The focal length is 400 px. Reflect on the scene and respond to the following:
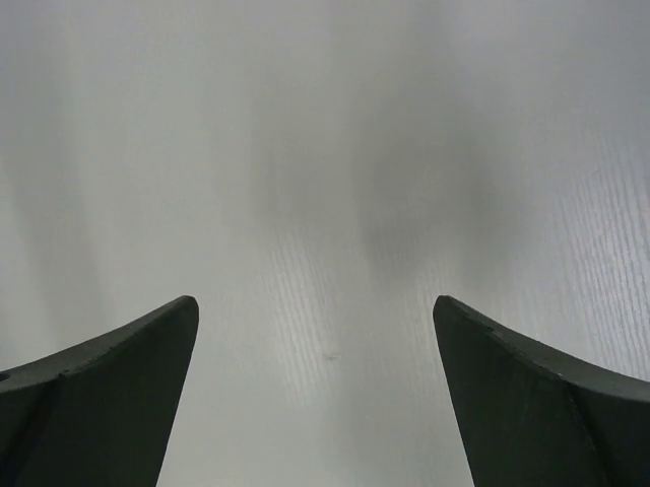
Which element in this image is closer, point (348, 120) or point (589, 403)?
point (589, 403)

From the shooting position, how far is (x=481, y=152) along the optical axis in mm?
210

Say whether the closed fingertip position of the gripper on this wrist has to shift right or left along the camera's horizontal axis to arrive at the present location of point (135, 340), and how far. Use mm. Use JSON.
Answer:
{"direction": "left", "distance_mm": 43}

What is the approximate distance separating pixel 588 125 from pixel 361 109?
0.118 m

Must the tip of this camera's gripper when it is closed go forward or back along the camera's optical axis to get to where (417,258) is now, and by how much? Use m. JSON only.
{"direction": "forward", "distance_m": 0.085}

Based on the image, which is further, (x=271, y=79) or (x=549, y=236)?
(x=271, y=79)

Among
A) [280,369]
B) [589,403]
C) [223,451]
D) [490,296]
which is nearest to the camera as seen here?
[589,403]

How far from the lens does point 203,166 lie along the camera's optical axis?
293mm

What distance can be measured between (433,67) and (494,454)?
0.626 ft

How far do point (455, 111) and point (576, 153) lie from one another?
6.3 centimetres

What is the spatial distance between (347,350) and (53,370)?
0.668 ft

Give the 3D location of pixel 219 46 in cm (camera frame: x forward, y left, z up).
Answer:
(27.4, 7.3, 14.0)

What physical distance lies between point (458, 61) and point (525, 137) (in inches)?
2.11

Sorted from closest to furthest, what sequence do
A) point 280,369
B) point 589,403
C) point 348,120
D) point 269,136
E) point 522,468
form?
point 589,403, point 522,468, point 348,120, point 269,136, point 280,369

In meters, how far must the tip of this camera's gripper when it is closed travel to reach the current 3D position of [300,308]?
0.128

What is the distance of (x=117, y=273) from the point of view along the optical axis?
1.145 feet

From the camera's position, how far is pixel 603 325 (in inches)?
7.80

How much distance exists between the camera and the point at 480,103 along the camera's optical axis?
0.680 ft

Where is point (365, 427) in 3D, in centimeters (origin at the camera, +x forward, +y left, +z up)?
(26.5, -2.7, -12.1)

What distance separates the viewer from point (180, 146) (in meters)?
0.301

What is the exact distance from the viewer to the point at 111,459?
8.7 centimetres

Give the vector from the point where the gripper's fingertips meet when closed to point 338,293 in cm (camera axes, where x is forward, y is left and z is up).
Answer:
(11.1, -1.3, -1.0)

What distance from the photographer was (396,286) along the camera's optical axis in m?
0.243

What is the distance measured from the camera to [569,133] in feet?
0.633

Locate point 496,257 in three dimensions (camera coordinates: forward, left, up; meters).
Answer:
(0.215, -0.093, -0.006)

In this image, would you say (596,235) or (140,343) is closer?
(140,343)

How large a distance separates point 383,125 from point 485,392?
6.62 inches
